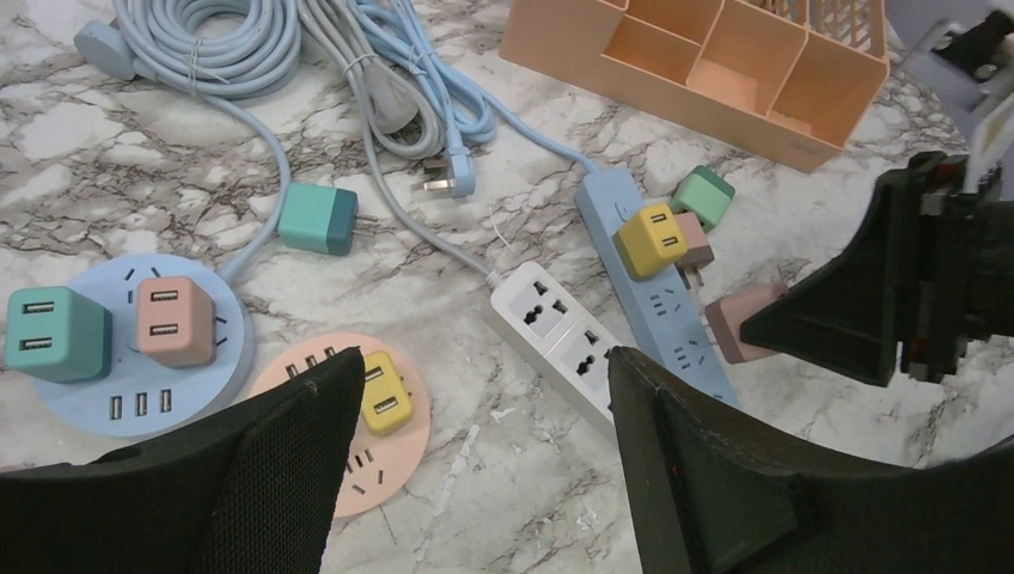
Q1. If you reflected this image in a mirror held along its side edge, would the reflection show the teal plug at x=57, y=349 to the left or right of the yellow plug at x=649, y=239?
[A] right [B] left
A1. A

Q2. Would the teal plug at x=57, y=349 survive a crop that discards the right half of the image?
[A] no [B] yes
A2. B

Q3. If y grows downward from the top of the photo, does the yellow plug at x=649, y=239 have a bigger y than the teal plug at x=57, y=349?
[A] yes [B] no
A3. B

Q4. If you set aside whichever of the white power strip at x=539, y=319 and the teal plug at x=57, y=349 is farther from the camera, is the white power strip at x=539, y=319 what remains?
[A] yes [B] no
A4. B

